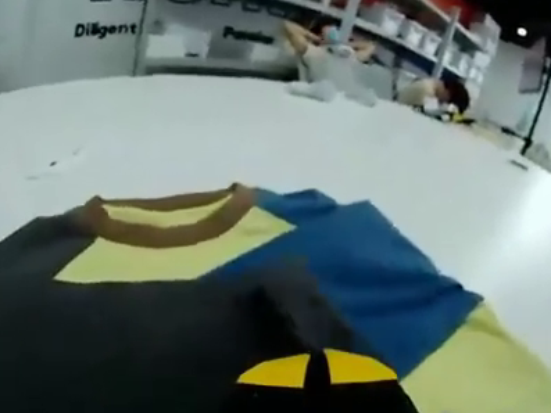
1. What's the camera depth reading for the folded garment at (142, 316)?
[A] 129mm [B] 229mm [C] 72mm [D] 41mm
[A] 129mm
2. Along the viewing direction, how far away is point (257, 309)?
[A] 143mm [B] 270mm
[A] 143mm
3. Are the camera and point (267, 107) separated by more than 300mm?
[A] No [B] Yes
[B] Yes
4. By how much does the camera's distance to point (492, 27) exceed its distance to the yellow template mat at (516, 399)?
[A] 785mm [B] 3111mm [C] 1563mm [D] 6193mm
[B] 3111mm
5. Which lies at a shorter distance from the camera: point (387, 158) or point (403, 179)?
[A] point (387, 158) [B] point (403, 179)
[B] point (403, 179)
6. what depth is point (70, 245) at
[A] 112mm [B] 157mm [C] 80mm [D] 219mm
[B] 157mm
